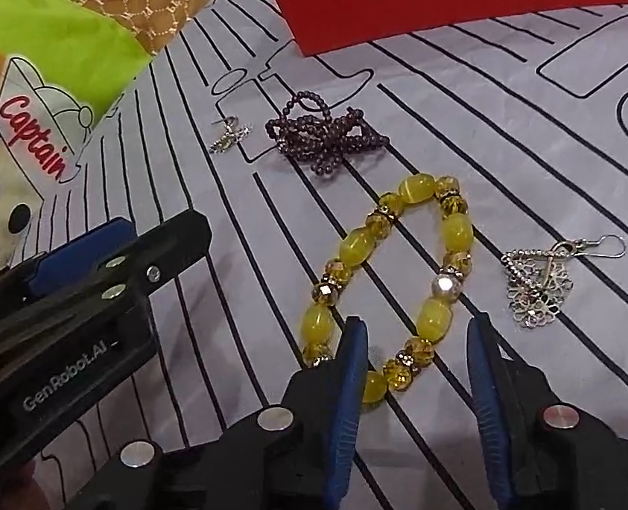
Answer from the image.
Compared with pixel (598, 464), is pixel (566, 176) farther from the camera?
[1] Yes
[2] No

1

From the camera, how far is pixel (313, 49)?
[1] 84 centimeters
[2] 25 centimeters
[3] 46 centimeters

2

How far is pixel (593, 29) from me, looking through this camera?
[1] 30 centimeters
[2] 10 centimeters
[3] 17 centimeters

3

what depth is pixel (265, 33) at
[1] 93 centimeters
[2] 53 centimeters
[3] 162 centimeters
[4] 31 centimeters

4

How far back from pixel (484, 305) is pixel (38, 91) along the optical axis?
[1] 56 centimeters
[2] 33 centimeters
[3] 11 centimeters
[4] 19 centimeters

4

